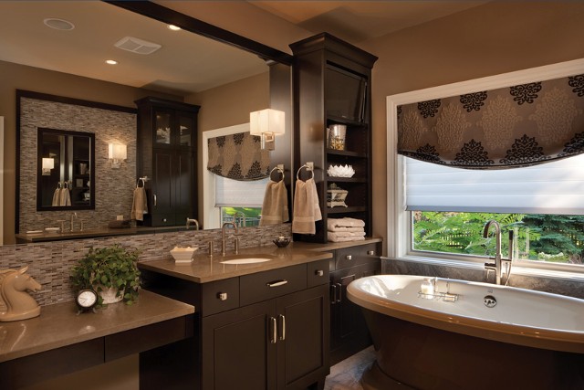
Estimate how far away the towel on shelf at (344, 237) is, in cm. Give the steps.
Endpoints: (327, 237), (364, 237)
Actual span ≈ 30.5 cm
Apparent span = 364 - 327 = 37 px
Focal length ≈ 390 px
Distance from the camera = focal length × actual span / apparent span = 390 × 30.5 / 37 = 321.5 cm
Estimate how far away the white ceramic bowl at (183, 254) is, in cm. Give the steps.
Endpoints: (169, 251), (195, 252)
Actual span ≈ 15.0 cm
Apparent span = √((195 - 169)² + (252 - 251)²) = 26 px
Distance from the camera = focal length × actual span / apparent span = 390 × 15.0 / 26 = 225.0 cm
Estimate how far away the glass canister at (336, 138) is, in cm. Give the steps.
Endpoints: (337, 124), (337, 150)
Actual span ≈ 22.2 cm
Apparent span = 150 - 124 = 26 px
Distance from the camera = focal length × actual span / apparent span = 390 × 22.2 / 26 = 333.0 cm
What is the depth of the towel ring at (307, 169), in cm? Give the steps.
Endpoints: (296, 174), (314, 173)
Actual span ≈ 14.7 cm
Apparent span = √((314 - 296)² + (174 - 173)²) = 18 px
Distance from the camera = focal length × actual span / apparent span = 390 × 14.7 / 18 = 318.5 cm
